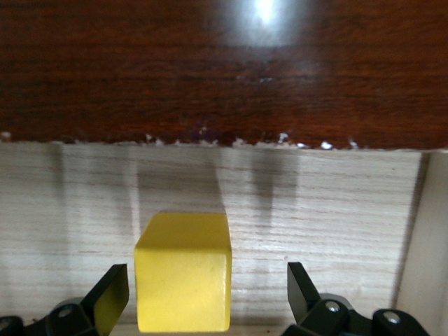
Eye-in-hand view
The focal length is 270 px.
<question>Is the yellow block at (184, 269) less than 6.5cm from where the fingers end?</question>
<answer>Yes.</answer>
